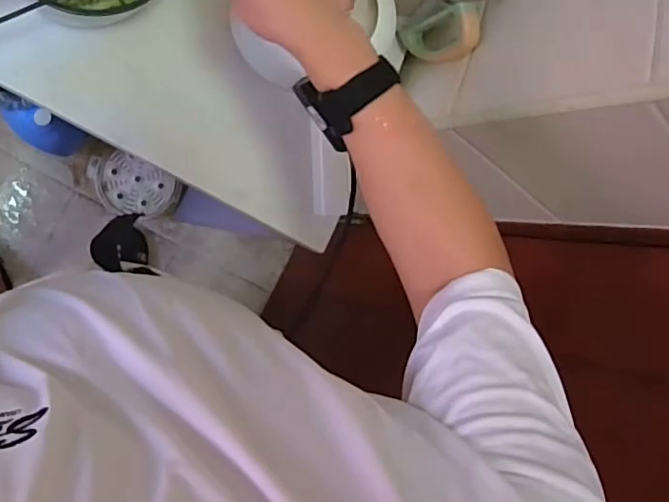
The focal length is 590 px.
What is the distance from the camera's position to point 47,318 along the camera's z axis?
364mm

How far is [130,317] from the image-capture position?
375 millimetres

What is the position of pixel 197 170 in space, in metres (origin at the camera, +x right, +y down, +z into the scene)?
(-0.167, -0.099, 0.697)

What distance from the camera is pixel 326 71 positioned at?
420 mm

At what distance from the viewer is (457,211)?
0.42m

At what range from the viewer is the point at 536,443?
0.32m

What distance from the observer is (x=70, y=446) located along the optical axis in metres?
0.25

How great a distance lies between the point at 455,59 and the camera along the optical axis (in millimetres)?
746

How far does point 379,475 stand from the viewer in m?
0.28

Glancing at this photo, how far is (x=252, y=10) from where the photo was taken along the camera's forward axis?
0.42 metres
